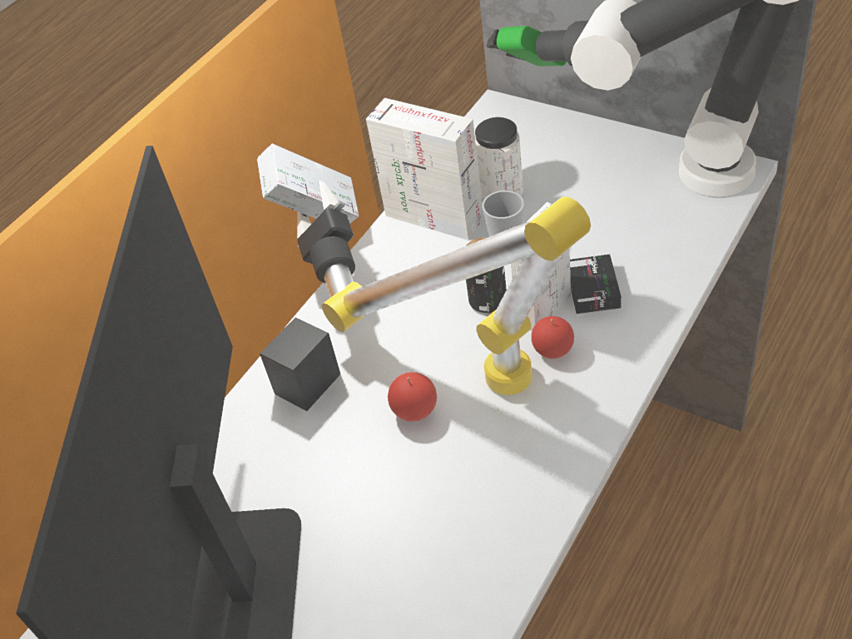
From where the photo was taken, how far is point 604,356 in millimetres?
1551

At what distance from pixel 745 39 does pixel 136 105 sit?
252.8 cm

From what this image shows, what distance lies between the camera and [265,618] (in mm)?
1322

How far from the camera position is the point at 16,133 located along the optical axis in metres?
3.55

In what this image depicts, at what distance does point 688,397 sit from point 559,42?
41.70 inches

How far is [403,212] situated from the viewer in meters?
1.79

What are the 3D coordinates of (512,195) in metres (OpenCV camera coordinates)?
(0.138, -0.199, 1.670)

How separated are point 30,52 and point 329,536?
3112 mm

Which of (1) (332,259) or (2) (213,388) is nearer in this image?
(2) (213,388)

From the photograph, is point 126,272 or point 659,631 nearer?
point 126,272

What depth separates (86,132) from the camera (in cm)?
350.5

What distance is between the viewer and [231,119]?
1.94 meters

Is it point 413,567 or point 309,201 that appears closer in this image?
point 413,567

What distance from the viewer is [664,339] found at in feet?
5.11

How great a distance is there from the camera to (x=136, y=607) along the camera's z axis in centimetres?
102.5

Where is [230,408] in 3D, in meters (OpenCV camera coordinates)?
(-0.295, 0.134, 1.573)

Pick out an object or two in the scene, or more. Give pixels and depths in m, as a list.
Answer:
- jar (498, 156): 1.715 m

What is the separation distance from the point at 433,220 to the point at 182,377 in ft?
2.15
